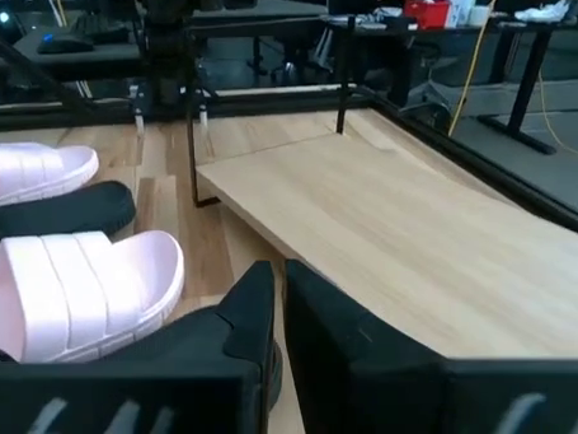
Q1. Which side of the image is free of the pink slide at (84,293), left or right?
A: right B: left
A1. A

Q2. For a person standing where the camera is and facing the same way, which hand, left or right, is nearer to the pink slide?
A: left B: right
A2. A

